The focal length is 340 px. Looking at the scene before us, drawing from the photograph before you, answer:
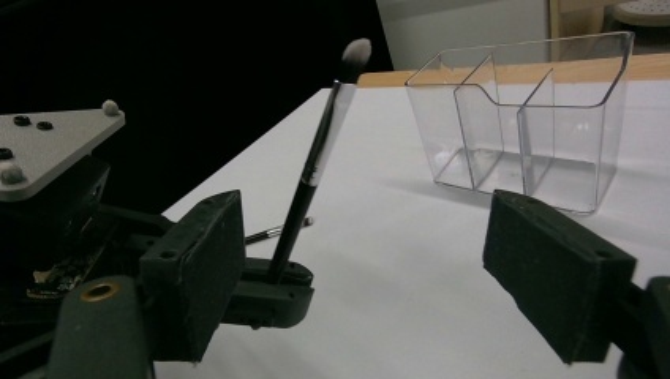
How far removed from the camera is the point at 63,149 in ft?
0.399

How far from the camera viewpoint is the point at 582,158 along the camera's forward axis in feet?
0.683

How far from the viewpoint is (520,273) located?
8.7 centimetres

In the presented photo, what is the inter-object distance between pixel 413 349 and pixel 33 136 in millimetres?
213

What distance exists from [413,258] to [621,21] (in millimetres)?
1847

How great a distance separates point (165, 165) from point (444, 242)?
1.165 meters

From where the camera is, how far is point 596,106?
0.603ft

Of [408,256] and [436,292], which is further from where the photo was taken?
[408,256]

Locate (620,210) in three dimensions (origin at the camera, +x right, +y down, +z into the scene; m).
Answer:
(0.191, 0.014, 0.226)

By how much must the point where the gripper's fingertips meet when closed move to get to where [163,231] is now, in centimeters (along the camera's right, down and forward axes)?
(-9.5, 1.2, 6.0)

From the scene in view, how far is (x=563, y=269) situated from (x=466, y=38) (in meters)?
1.577

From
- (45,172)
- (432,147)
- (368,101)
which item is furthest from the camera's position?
(368,101)

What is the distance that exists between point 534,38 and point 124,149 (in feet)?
4.912

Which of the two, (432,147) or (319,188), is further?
(319,188)

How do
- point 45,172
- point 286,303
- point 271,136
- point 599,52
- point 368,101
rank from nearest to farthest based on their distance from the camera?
point 45,172, point 286,303, point 599,52, point 368,101, point 271,136

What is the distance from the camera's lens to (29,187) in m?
0.110

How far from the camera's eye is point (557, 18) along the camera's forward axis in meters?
1.188

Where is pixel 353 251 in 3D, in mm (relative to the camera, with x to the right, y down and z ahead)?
(17, 52, 292)

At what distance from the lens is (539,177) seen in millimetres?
237

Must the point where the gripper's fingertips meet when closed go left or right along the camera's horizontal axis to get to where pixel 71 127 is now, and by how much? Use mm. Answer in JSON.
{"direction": "left", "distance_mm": 108}

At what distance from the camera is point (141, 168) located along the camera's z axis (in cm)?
115.1

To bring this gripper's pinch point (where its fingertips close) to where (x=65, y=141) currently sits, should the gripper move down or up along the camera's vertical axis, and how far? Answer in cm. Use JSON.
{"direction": "up", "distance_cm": 2.6}

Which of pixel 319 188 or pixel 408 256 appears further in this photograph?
pixel 319 188

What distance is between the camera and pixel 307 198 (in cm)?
13.3

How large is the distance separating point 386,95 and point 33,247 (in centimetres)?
45.9

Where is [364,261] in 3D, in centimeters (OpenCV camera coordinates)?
(2.5, 5.8, 27.9)

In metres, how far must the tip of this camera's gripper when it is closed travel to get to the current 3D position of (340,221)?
0.217
